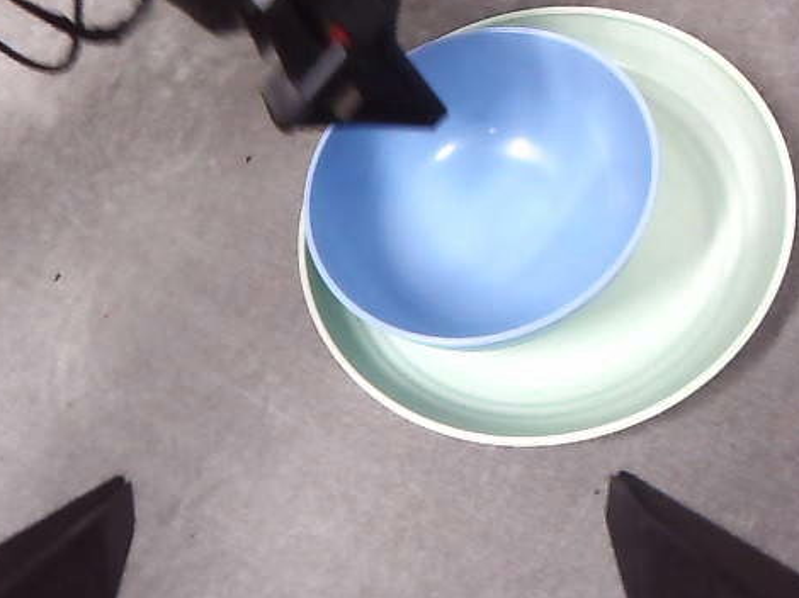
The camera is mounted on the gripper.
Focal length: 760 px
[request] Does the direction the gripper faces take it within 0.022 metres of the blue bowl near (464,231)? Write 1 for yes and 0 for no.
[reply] 0
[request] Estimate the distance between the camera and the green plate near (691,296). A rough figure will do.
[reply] 0.30 metres
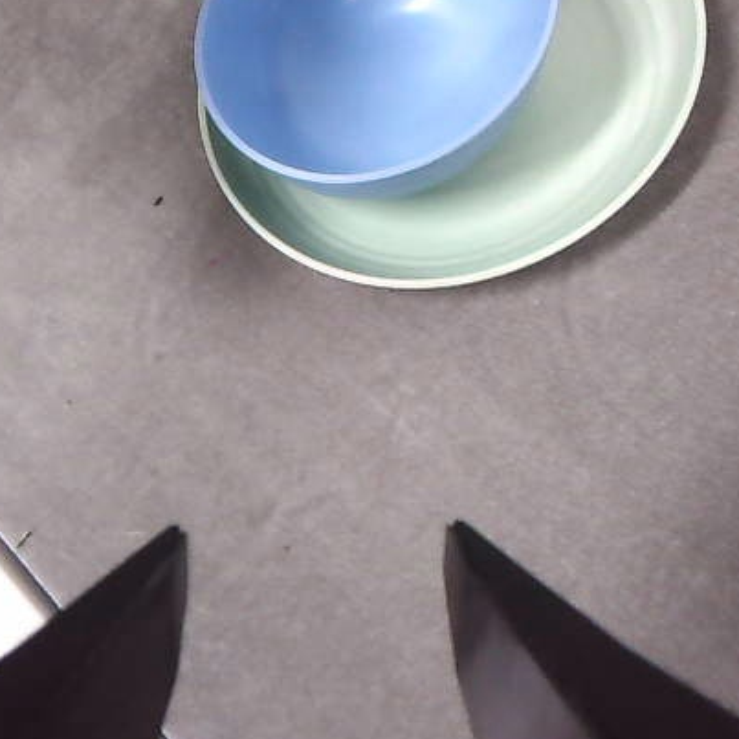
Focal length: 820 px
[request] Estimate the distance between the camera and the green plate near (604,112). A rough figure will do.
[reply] 0.32 metres
